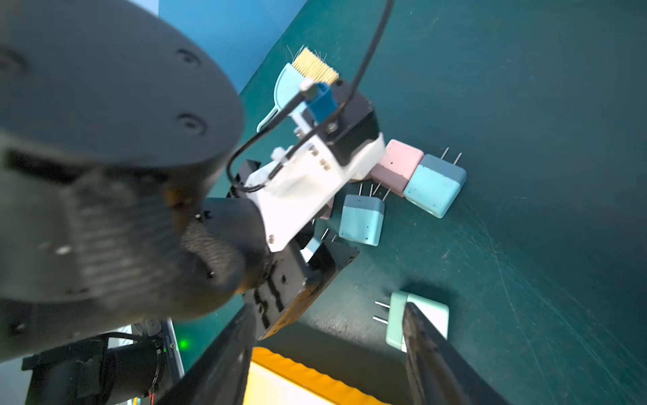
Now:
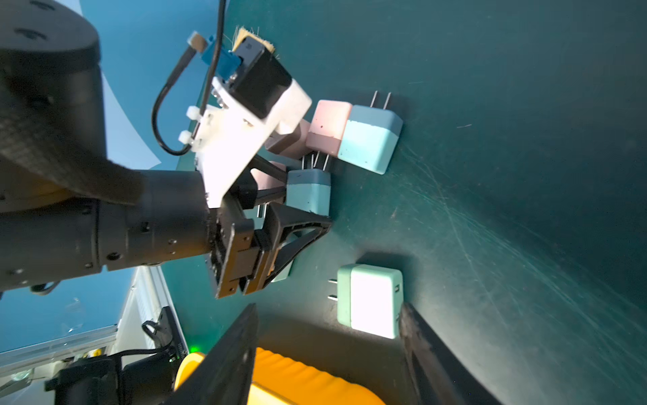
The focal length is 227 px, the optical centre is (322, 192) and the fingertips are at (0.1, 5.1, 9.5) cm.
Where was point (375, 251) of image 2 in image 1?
[422, 283]
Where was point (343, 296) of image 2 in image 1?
[394, 321]
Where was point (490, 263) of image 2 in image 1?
[532, 315]
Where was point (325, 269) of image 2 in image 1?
[367, 290]
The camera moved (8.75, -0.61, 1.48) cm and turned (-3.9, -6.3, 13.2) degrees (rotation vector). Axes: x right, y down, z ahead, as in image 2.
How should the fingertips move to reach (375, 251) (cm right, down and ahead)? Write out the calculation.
Match in image 1: (422, 283)
Lens distortion: small
Without the rotation = (422, 283) rotated by (3.9, 6.3, -13.2) degrees = (468, 242)
Parallax in x = 468 - 375 = 93 px
Pixels from centre = 468 - 322 = 146 px
Depth = (focal length * move right - pixels from centre * move ahead) / parallax = (227 * 8.75 - 146 * 1.48) / 93 = (1986.25 - 216.08) / 93 = 1770.17 / 93 = 19.0 cm
Right of the camera: about 4.4 cm
Down from the camera: about 4.6 cm
From the fingertips = (right, down, depth) - fingertips = (4.4, 4.6, 19.0) - (0.1, 5.1, 9.5) = (4.3, -0.5, 9.5) cm
If I closed now, would that point be between the fingertips? no
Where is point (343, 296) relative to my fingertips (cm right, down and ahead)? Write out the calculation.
Match in image 1: (394, 321)
Lens distortion: small
Without the rotation = (394, 321) rotated by (3.9, 6.3, -13.2) degrees = (446, 284)
Parallax in x = 446 - 343 = 103 px
Pixels from centre = 446 - 322 = 124 px
Depth = (focal length * move right - pixels from centre * move ahead) / parallax = (227 * 8.75 - 124 * 1.48) / 103 = (1986.25 - 183.52) / 103 = 1802.73 / 103 = 17.5 cm
Right of the camera: about 1.6 cm
Down from the camera: about 7.5 cm
From the fingertips = (right, down, depth) - fingertips = (1.6, 7.5, 17.5) - (0.1, 5.1, 9.5) = (1.5, 2.4, 8.0) cm
If I closed now, would that point be between the fingertips? no
